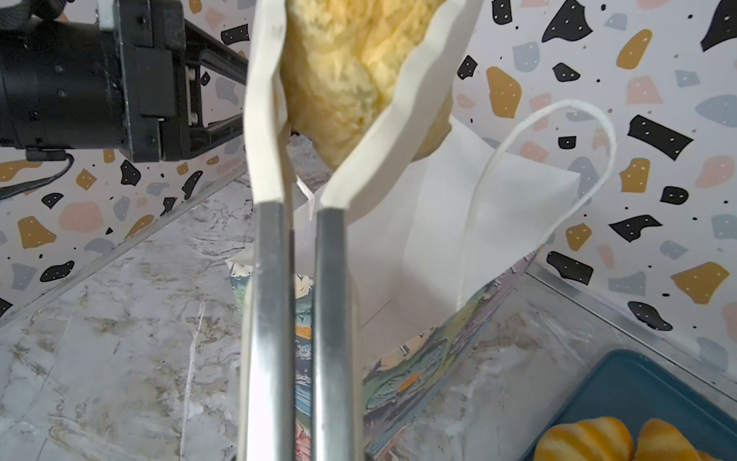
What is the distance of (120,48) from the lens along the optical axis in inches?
6.22

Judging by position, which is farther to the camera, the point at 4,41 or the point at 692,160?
the point at 692,160

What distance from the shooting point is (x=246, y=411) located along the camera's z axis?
0.222 feet

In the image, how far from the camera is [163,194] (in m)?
0.627

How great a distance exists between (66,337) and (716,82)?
0.727m

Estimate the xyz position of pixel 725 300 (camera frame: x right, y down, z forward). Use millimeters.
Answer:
(382, 74, 501)

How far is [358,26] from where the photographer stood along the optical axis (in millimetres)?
106

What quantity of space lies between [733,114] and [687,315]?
9.09 inches

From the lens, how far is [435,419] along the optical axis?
0.438 meters

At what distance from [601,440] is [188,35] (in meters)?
0.474

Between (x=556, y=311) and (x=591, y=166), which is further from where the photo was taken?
(x=556, y=311)

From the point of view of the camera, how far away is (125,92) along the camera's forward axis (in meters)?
0.159

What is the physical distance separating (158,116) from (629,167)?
0.492 meters

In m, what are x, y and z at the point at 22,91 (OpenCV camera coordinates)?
(-0.150, -0.057, 0.150)

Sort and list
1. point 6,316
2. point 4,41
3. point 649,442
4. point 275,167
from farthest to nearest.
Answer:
point 6,316 → point 649,442 → point 4,41 → point 275,167

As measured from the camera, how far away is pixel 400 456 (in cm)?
40.8

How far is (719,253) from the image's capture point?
48.1 centimetres

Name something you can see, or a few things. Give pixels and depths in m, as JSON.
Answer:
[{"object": "pale yellow lumpy toy bun", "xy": [356, 24], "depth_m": 0.105}, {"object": "flat dark-blue tray", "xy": [612, 388], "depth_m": 0.482}]
